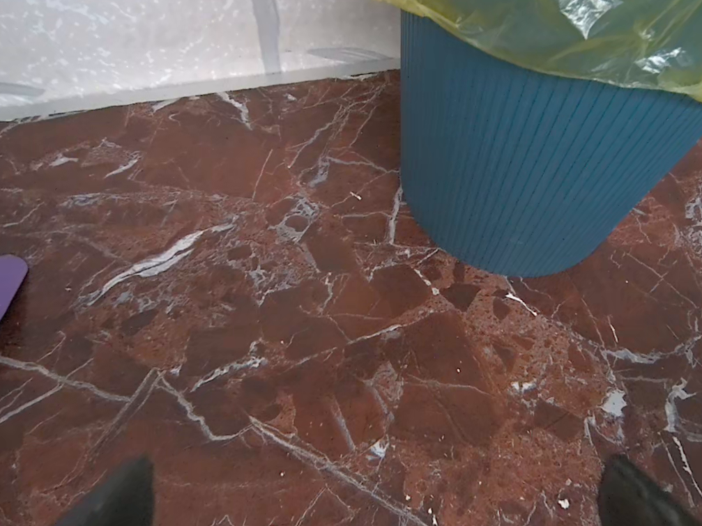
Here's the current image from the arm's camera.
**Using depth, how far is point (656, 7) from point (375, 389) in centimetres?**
27.3 centimetres

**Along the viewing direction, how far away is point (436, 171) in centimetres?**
33.3 centimetres

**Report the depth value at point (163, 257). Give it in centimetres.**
40.4 centimetres

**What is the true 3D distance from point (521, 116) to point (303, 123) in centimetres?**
27.9 centimetres

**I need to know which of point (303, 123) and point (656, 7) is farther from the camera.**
Point (303, 123)

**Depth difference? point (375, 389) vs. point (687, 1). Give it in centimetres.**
19.5 centimetres

